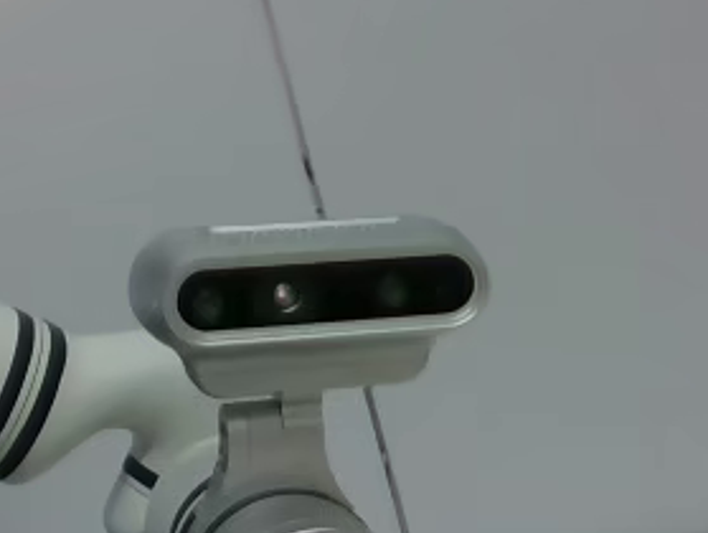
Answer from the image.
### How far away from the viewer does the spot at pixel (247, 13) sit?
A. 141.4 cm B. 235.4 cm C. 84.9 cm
C. 84.9 cm

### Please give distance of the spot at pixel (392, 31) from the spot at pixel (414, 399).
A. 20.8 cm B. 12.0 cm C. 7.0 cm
A. 20.8 cm

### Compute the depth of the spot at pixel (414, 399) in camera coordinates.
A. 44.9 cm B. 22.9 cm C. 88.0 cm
C. 88.0 cm

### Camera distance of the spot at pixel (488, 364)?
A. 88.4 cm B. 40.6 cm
A. 88.4 cm

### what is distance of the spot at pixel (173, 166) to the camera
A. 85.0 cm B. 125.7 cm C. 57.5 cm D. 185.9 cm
A. 85.0 cm

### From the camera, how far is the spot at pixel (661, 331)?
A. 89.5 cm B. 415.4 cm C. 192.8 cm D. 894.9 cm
A. 89.5 cm

